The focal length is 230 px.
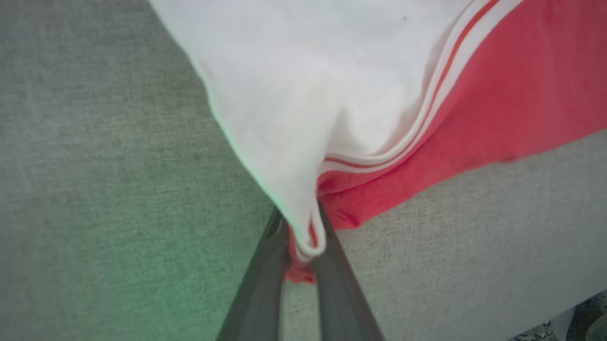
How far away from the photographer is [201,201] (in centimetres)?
8.7

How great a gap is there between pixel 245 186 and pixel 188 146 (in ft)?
0.084

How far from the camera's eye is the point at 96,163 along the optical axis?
7.8cm

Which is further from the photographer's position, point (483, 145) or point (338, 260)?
point (483, 145)

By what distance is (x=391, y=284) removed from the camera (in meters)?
0.112

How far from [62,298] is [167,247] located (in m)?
0.043

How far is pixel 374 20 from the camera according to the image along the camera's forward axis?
8.7cm

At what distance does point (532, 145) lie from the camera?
0.113 metres

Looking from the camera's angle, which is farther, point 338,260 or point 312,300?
point 312,300

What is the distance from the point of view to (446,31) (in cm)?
9.2

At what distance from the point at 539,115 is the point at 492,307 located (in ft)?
0.363

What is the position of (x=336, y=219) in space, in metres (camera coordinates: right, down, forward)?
(0.014, 0.024, 0.098)

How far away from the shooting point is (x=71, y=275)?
0.080m

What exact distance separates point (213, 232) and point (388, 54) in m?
0.096

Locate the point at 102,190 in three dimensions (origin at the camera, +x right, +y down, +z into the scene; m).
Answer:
(-0.071, 0.010, 0.080)

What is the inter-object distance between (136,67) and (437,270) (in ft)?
0.519

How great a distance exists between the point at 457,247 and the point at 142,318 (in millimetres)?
146

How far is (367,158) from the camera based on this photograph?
3.60 inches

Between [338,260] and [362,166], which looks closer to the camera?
[338,260]

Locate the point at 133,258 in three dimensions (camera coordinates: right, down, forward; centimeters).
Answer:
(-6.3, 3.5, 8.4)

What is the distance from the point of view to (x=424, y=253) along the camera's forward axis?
112 mm
